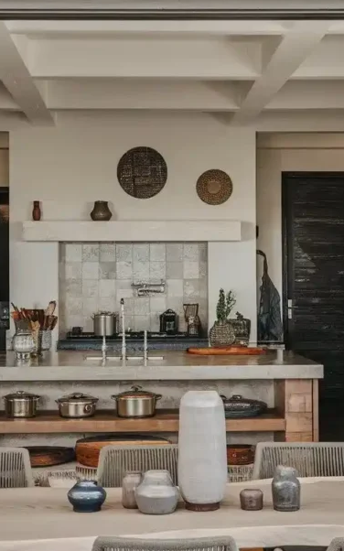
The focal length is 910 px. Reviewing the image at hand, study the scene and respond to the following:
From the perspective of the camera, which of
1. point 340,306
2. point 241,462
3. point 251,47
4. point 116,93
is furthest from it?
point 340,306

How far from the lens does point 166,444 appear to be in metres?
4.14

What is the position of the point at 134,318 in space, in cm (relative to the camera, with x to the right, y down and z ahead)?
(-38, 43, 926)

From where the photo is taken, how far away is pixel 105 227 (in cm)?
881

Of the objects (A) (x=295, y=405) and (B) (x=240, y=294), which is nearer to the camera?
(A) (x=295, y=405)

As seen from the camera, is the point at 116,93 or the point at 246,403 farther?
the point at 116,93

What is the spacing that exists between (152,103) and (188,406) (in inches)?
207

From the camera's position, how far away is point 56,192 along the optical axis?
898 centimetres

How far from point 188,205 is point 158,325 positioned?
1243 millimetres

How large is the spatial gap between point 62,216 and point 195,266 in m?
1.43

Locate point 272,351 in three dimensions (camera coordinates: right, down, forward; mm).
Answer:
(715, 546, 6513)

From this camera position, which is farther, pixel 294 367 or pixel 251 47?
pixel 251 47

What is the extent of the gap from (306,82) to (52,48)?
7.81 ft

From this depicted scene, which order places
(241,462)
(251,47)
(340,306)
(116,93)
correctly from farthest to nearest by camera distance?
(340,306) > (116,93) > (251,47) > (241,462)

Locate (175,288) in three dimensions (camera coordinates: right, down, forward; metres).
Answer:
(0.03, 0.14, 9.29)

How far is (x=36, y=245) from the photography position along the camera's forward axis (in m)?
8.99

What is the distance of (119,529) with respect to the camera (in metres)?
2.79

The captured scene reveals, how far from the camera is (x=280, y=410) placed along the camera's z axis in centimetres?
553

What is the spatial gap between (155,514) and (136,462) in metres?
0.77

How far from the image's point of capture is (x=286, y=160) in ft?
35.8

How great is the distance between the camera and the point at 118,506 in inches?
123

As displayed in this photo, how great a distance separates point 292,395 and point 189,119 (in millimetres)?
4366

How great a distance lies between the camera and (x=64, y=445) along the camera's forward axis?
552 cm
